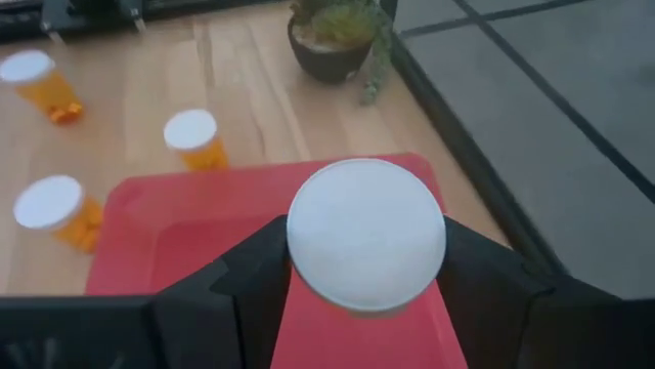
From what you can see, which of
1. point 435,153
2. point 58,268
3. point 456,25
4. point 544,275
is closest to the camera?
point 544,275

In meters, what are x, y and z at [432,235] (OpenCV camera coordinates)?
(0.031, 0.015, 0.094)

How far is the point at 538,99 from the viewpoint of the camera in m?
1.66

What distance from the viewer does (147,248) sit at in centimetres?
28.1

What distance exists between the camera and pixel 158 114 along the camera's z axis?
1.232ft

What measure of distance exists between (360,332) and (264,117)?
247mm

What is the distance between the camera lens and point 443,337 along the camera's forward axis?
256 millimetres

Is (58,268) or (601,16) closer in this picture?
(58,268)

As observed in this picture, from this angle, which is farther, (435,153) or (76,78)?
(76,78)

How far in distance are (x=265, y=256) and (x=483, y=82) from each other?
1.93 m

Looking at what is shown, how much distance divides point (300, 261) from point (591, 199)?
1.70 m

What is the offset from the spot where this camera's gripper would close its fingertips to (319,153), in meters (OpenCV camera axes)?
(-0.016, -0.050, 0.245)

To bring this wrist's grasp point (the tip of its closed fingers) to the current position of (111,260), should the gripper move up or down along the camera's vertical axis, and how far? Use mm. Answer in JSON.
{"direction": "down", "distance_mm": 37}

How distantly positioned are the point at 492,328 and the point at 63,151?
0.42 metres

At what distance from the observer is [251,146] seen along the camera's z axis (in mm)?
358

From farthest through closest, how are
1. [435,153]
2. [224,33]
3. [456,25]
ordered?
[456,25], [224,33], [435,153]

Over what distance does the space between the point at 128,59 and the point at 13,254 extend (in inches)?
10.23

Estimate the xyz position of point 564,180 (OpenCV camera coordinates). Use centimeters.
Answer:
(103.7, -0.9, 141.3)

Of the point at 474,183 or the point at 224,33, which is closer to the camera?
the point at 474,183

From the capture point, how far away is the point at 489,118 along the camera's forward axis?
5.216 ft

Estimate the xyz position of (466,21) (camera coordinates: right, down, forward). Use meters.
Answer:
(0.864, -0.991, 2.003)

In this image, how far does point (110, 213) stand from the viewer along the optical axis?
238 mm

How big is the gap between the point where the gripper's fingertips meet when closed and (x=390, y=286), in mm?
24

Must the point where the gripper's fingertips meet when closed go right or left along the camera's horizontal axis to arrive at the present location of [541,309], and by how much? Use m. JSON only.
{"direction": "right", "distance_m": 0.027}

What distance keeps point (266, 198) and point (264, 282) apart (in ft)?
0.72

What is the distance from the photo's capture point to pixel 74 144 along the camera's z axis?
35.0 centimetres

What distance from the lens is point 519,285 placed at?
0.06 meters
